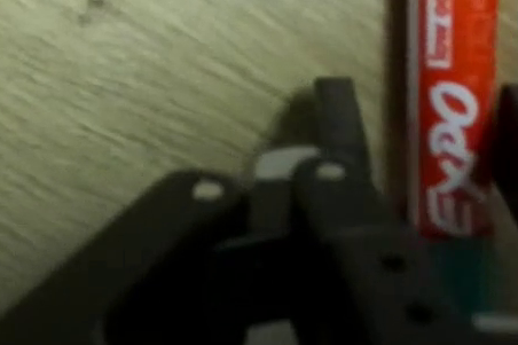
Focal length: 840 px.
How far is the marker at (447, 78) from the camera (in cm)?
17.4
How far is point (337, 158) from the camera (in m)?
0.131
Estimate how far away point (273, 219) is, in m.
0.124
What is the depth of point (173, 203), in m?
0.117
